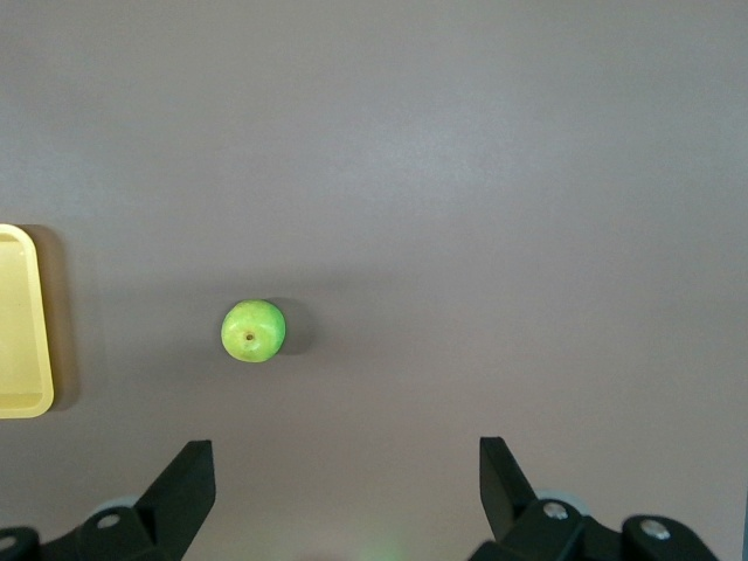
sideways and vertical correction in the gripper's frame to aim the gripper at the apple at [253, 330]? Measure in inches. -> It's 6 in left and 2 in down in the gripper's frame.
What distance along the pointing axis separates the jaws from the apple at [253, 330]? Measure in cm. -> 40 cm more.
